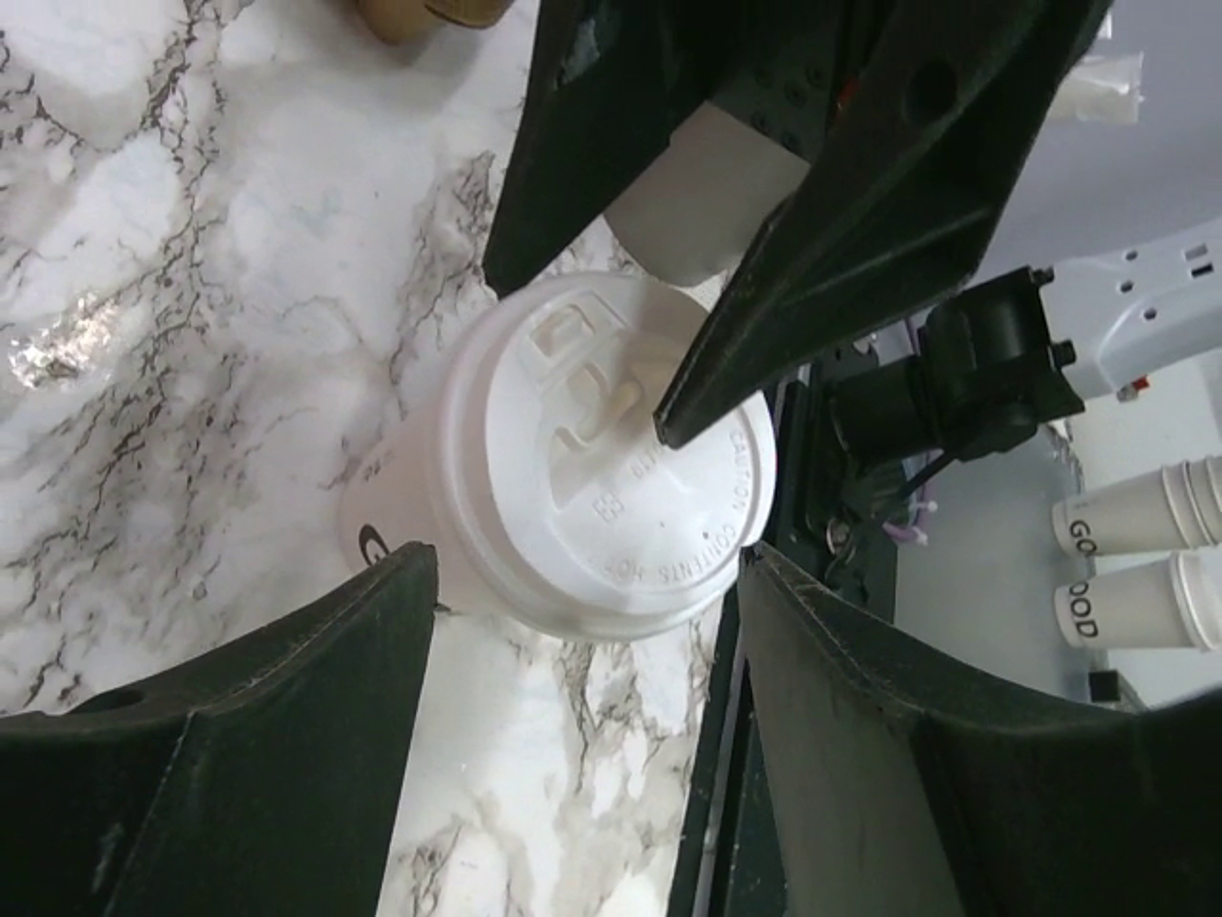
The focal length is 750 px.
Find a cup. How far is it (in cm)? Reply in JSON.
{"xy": [569, 526], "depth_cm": 16.1}
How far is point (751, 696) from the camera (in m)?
0.38
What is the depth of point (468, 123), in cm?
34.0
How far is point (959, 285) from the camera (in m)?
0.17
